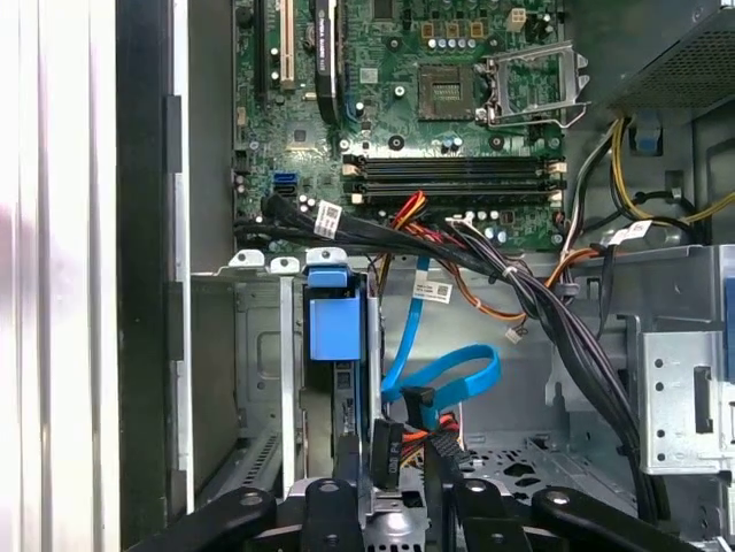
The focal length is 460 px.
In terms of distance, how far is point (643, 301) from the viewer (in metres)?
0.25

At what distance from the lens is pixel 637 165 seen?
0.35m

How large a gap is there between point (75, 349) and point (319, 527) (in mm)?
343

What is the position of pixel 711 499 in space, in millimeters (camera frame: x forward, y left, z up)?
(204, -157, -99)

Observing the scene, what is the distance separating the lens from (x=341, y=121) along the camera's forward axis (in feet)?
1.12

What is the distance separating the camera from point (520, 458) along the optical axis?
1.069 feet

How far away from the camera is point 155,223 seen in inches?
7.12

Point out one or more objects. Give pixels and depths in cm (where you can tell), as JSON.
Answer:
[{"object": "cage", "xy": [258, 344], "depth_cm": 35.2}, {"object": "black connector", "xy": [386, 452], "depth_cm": 16.8}, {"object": "loose blue flat cable", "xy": [451, 380]}, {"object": "disk", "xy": [335, 327], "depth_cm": 19.8}]

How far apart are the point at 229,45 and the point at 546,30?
0.24m

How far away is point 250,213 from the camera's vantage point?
0.34 metres

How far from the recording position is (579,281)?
0.32 metres

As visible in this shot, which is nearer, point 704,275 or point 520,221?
point 704,275

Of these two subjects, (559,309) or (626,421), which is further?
(559,309)

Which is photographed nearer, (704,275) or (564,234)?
(704,275)

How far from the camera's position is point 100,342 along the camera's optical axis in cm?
35.7

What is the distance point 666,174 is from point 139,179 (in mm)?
373

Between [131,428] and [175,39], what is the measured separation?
16.0 centimetres

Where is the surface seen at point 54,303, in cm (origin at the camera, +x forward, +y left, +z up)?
(35.6, 24.5, -1.7)
